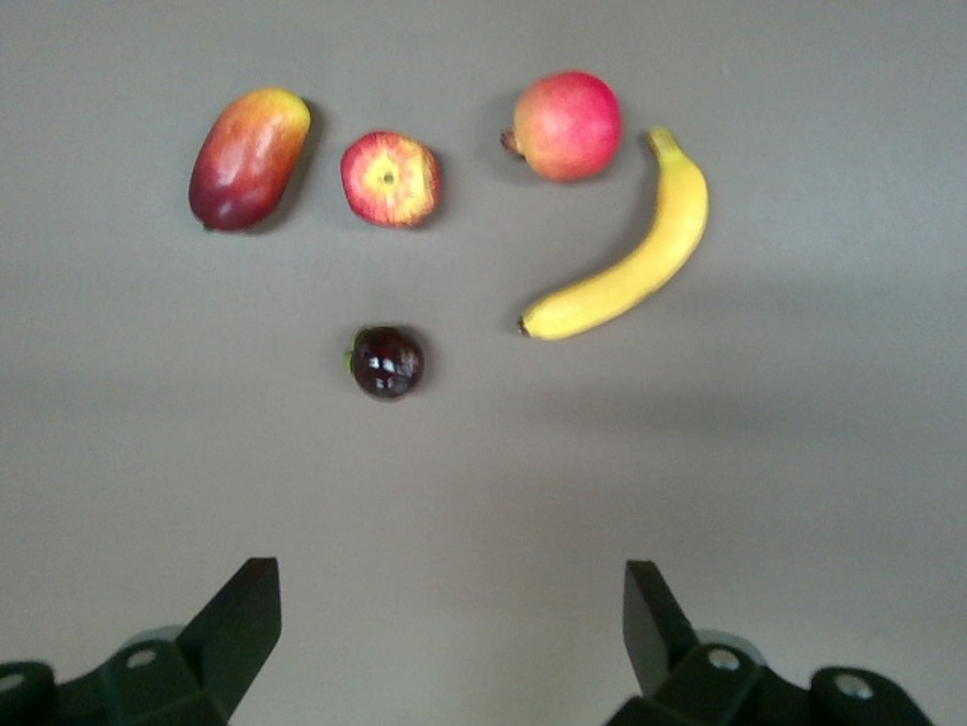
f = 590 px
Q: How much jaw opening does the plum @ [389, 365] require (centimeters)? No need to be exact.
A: 6cm
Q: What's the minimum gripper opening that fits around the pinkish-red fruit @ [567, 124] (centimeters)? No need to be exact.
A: 8cm
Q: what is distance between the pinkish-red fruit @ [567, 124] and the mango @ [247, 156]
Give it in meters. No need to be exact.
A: 0.23m
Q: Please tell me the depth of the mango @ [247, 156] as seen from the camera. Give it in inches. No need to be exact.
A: 17in
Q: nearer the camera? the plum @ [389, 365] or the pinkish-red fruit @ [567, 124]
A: The pinkish-red fruit
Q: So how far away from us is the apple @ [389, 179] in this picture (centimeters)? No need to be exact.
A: 42cm
